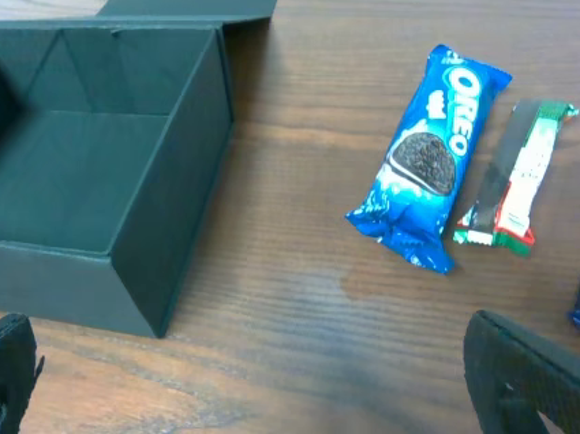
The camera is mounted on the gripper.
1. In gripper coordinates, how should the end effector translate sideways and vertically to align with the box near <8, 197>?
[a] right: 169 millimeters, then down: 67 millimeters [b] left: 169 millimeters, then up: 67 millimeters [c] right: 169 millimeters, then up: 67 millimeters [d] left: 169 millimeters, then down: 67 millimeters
[d]
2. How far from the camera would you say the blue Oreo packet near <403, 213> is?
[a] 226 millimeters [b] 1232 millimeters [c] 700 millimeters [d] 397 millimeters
[a]
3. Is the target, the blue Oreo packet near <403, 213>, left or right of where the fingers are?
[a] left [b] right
[b]
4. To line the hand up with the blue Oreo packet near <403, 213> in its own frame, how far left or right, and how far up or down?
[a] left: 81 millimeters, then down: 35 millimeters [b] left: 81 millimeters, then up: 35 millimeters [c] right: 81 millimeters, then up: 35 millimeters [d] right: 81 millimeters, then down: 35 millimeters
[d]
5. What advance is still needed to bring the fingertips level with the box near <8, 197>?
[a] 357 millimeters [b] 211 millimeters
[b]
